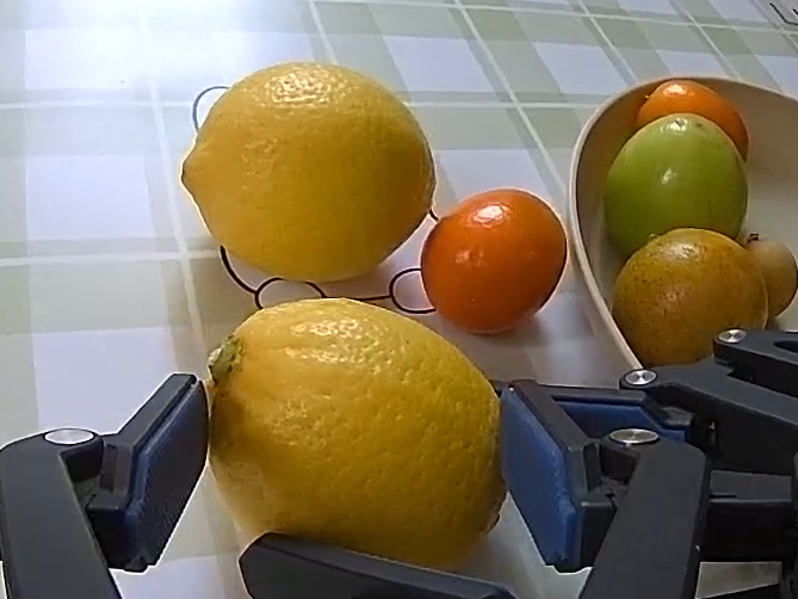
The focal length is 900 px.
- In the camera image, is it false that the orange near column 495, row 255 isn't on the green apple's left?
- Yes
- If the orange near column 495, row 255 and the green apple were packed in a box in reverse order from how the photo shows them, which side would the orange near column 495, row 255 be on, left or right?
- Right
